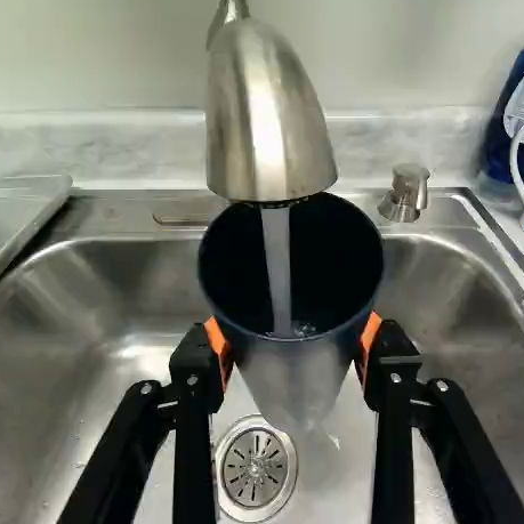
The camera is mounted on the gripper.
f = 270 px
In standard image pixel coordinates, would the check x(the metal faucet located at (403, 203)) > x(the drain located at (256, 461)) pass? Yes
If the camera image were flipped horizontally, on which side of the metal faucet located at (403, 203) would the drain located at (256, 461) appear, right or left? Right
